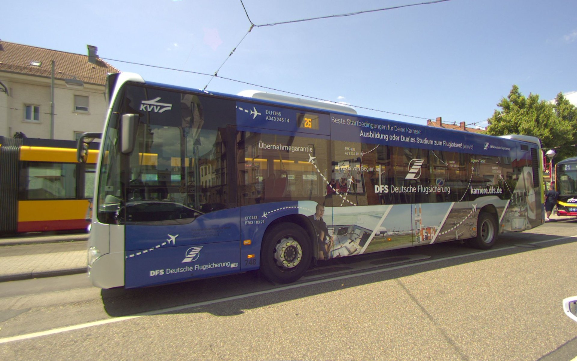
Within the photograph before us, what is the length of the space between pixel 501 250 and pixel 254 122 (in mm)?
6538

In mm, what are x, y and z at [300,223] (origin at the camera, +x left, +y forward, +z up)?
(-175, 5316, -708)

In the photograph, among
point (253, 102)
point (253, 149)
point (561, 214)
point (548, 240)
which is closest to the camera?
point (253, 102)

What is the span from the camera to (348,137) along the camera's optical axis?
18.0 ft

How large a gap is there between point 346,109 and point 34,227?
10690 mm

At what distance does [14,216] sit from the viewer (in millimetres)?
9472

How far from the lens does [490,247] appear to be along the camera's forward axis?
24.4 feet

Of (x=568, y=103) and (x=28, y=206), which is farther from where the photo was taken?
(x=568, y=103)

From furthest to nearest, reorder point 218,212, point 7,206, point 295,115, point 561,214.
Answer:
point 561,214 > point 7,206 > point 295,115 > point 218,212

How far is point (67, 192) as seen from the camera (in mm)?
12172

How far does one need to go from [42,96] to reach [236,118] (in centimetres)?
2776

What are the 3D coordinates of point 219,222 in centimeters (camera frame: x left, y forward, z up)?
(101, 418, -54)

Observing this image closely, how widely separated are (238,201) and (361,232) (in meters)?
2.50

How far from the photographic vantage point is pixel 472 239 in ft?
25.1

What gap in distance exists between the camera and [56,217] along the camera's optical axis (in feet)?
32.9

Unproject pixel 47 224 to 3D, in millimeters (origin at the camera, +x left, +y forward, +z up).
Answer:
(8136, 9901, -1332)

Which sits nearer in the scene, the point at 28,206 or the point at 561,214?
the point at 28,206

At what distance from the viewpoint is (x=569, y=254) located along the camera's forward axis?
6660 mm

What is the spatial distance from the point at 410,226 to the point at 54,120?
1106 inches

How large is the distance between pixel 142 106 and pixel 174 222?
1461mm

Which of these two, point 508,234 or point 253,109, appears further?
point 508,234

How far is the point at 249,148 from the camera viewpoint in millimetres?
6919

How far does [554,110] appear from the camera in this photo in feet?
142
